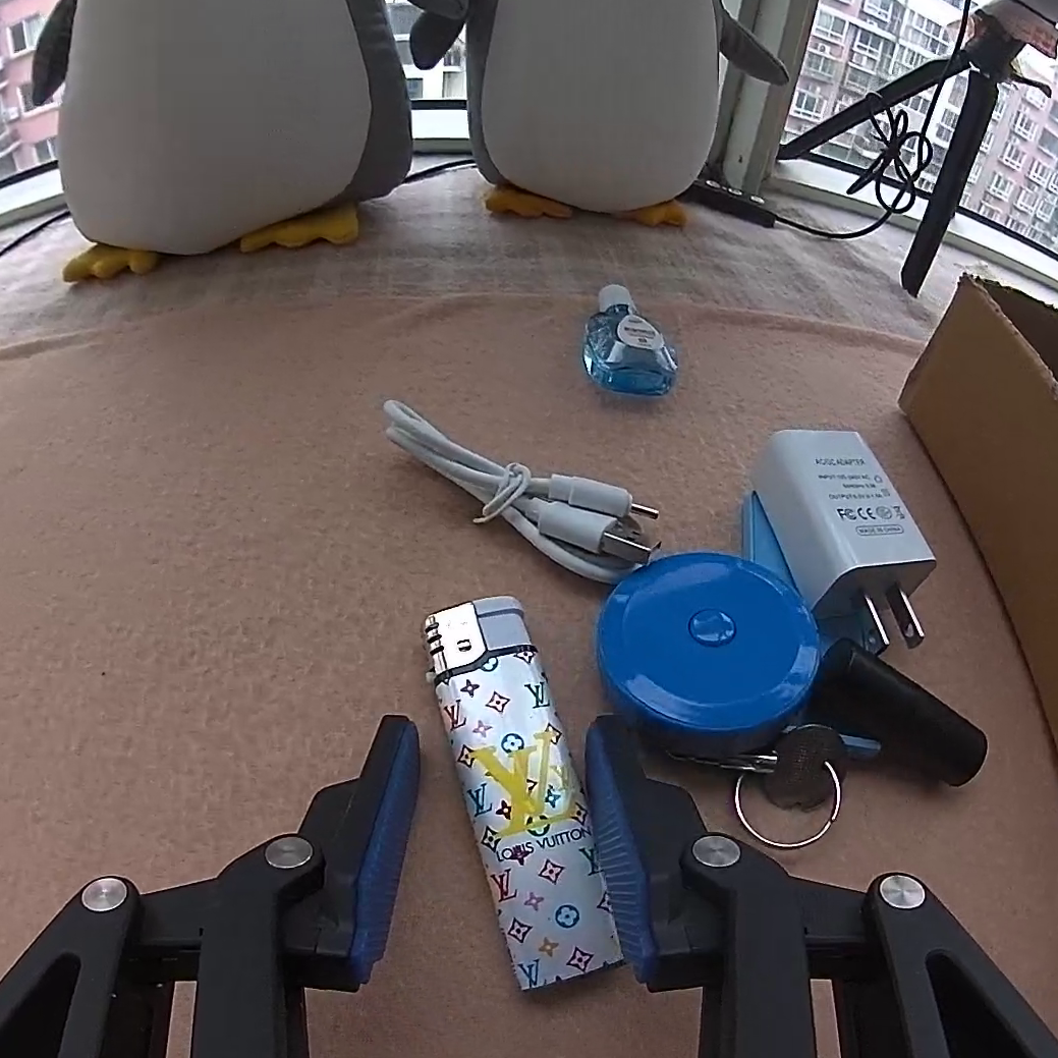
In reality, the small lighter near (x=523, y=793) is 2 centimetres wide.
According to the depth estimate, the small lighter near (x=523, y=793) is 10 centimetres from the camera.
